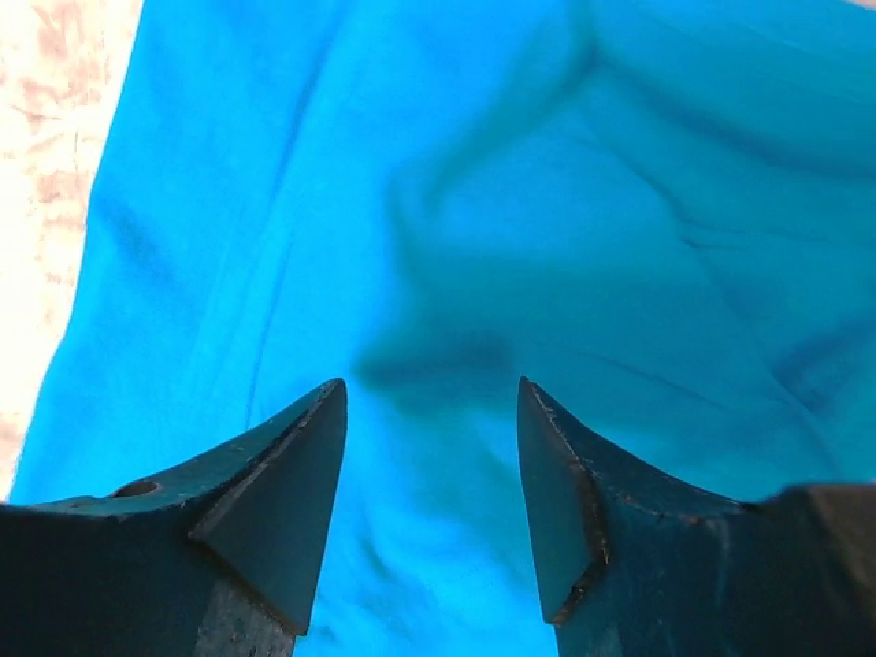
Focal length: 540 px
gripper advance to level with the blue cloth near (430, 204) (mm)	43
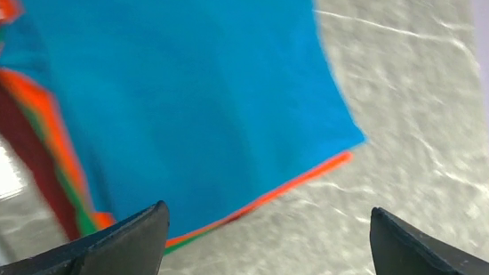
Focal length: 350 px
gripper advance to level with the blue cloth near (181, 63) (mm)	153
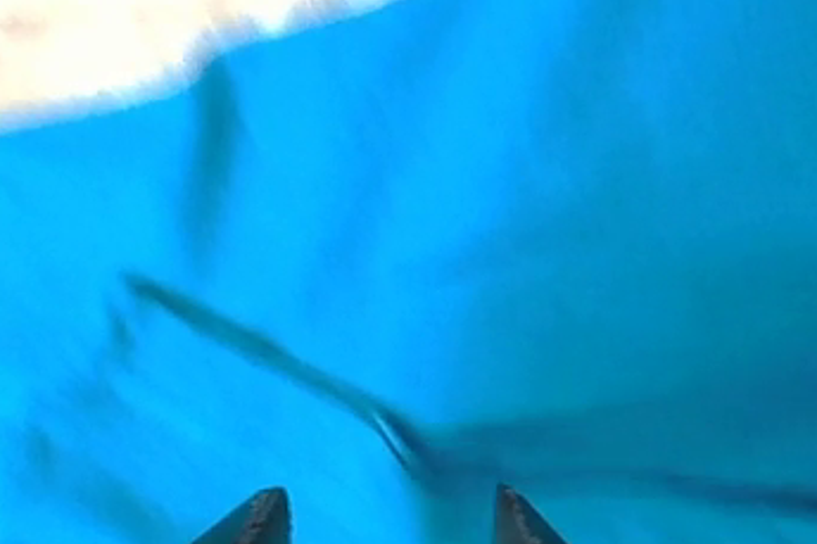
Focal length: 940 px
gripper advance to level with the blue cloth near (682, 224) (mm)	56
